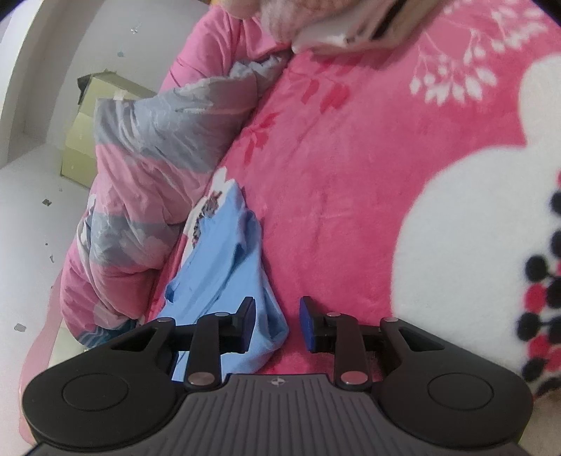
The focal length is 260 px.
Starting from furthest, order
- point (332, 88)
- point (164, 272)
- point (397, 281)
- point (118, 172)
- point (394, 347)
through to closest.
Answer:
point (164, 272) → point (118, 172) → point (332, 88) → point (397, 281) → point (394, 347)

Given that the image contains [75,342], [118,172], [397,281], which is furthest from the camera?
[75,342]

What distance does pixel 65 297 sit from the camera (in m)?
0.580

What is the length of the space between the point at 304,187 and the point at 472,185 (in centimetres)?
15.5

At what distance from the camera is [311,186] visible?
22.2 centimetres

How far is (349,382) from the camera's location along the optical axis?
0.054 metres

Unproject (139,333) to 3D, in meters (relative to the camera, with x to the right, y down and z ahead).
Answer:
(-0.046, 0.032, 0.075)

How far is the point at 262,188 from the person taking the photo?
328 millimetres

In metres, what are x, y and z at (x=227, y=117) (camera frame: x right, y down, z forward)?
(-0.113, -0.271, 0.531)

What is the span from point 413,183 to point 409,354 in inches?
3.88

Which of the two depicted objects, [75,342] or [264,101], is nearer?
[264,101]

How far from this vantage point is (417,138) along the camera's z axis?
136 mm

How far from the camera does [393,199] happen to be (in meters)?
0.137

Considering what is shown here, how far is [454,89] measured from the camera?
11.7cm

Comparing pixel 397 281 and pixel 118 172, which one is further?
pixel 118 172

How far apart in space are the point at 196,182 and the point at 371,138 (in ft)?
1.680

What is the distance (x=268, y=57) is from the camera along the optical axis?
533mm

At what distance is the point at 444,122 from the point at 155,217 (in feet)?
2.043

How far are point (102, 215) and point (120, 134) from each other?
0.711 ft

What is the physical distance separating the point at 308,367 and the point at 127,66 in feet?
9.173

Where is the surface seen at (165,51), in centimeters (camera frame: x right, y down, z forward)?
(-105.0, -174.1, 179.8)

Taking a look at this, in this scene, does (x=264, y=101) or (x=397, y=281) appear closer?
(x=397, y=281)

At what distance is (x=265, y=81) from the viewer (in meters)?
0.536
